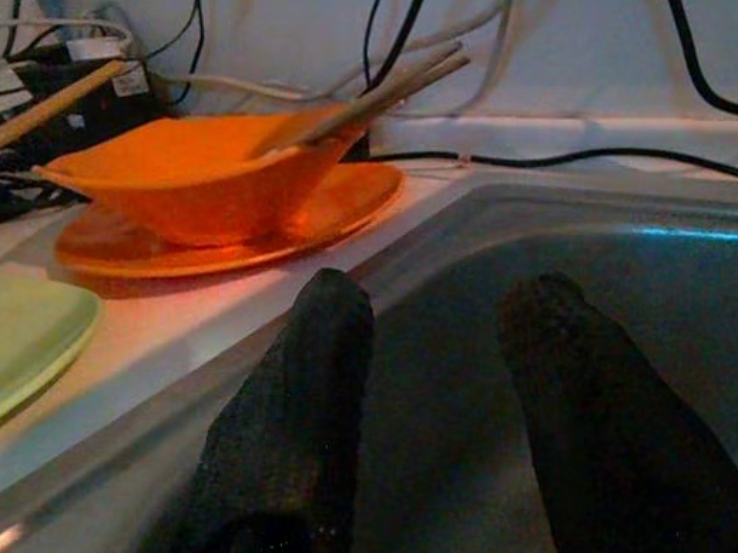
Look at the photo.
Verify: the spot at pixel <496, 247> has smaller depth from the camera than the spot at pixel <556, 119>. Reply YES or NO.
YES
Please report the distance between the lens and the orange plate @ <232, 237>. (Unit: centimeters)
32.9 cm
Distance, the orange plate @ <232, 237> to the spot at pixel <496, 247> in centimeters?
14.9 cm
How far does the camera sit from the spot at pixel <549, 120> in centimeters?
40.5 cm
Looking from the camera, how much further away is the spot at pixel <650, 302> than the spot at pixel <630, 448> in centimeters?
24.8 cm
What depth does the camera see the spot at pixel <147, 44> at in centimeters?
63.2 cm
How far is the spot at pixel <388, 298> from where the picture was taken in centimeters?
27.0 cm
